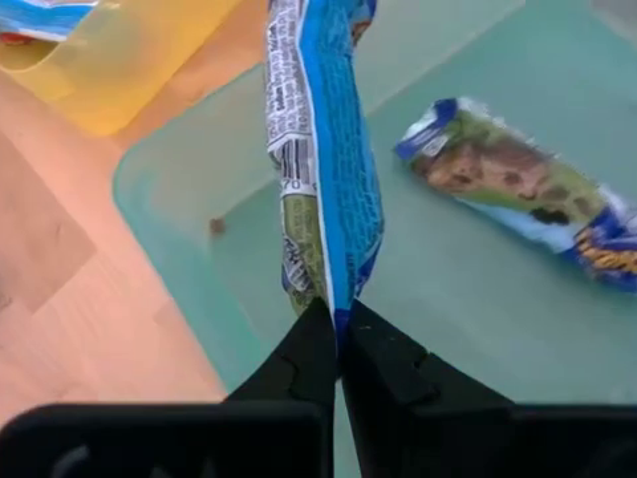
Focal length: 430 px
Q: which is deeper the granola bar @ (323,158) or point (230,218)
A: Point (230,218).
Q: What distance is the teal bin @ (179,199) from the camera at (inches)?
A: 9.0 in.
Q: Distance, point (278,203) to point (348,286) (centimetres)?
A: 12.8 cm.
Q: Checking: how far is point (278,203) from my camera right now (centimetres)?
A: 22.0 cm.
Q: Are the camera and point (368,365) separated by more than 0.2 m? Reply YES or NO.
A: NO.
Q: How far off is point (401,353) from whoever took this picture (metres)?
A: 0.075 m.
